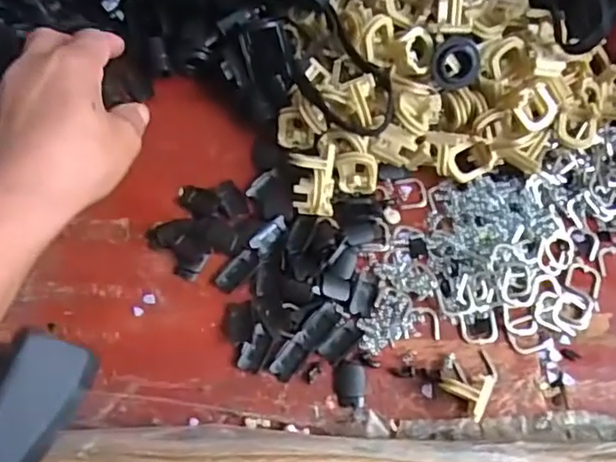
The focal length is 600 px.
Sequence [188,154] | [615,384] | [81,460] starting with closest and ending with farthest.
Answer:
[81,460], [615,384], [188,154]

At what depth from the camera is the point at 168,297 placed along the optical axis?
0.320 meters

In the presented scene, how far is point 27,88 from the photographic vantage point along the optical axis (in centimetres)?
26.9

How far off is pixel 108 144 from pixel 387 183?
0.504 feet

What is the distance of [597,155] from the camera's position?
1.133ft

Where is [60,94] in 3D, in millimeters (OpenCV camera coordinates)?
(-109, -60, 266)

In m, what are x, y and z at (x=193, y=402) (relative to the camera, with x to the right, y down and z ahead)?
(-0.057, 0.085, 0.298)

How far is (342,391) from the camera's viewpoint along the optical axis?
30.2 cm

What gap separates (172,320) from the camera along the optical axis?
0.316 metres

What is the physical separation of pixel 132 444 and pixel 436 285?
0.556 feet

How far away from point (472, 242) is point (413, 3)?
0.457 feet

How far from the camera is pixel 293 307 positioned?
1.036ft

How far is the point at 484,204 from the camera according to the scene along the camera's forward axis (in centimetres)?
33.6

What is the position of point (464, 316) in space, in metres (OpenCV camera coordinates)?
(0.083, 0.045, 0.315)

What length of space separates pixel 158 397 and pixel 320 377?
81mm

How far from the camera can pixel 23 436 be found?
0.217 meters

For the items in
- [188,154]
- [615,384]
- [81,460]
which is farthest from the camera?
[188,154]

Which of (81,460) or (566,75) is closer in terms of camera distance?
(81,460)

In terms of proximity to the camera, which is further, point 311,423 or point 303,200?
point 303,200

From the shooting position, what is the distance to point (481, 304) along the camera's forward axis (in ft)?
1.042

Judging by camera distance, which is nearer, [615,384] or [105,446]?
[105,446]

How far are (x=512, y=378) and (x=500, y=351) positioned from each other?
14mm

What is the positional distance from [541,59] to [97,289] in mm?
271
